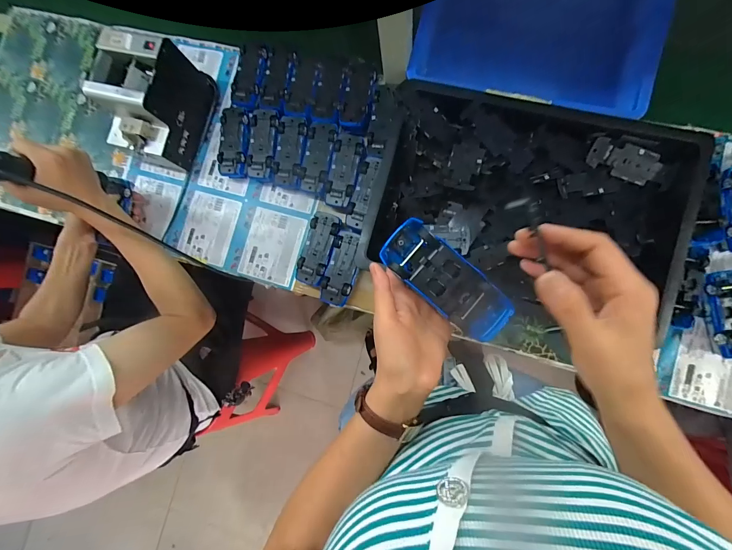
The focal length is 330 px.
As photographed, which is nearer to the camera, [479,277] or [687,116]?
[479,277]

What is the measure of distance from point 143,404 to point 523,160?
782mm

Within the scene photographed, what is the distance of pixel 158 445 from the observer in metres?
0.632

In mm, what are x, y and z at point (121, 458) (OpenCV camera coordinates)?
(-409, 308, 555)

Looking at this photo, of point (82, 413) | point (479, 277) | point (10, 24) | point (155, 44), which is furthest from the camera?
point (10, 24)

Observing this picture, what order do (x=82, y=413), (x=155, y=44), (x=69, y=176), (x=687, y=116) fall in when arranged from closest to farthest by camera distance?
(x=82, y=413) → (x=69, y=176) → (x=155, y=44) → (x=687, y=116)

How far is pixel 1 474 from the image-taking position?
1.207ft

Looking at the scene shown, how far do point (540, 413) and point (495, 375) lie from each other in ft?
0.192

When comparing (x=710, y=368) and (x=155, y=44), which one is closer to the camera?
(x=710, y=368)

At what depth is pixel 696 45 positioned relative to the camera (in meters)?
0.631

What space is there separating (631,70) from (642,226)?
268mm

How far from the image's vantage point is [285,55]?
653 mm

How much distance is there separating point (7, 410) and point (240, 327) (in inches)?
19.76

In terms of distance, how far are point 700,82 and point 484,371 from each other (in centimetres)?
73.1

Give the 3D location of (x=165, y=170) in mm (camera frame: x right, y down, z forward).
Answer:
(-433, -224, 714)

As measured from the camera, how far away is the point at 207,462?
4.672ft

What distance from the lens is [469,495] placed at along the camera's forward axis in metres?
0.203

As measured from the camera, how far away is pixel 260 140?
63.4 centimetres

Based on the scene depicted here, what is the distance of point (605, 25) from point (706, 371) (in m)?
0.628

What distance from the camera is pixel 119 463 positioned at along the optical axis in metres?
0.553

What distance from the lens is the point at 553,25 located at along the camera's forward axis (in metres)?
0.635

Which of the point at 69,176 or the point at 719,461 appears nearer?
the point at 69,176

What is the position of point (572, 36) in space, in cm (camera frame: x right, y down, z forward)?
(39.0, -45.0, 62.6)
